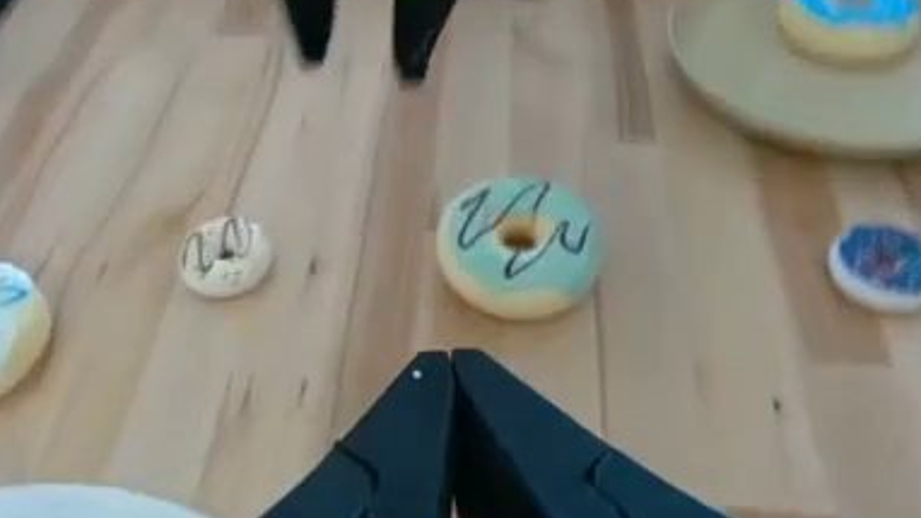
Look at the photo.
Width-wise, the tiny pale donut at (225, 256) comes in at 0.05 m.
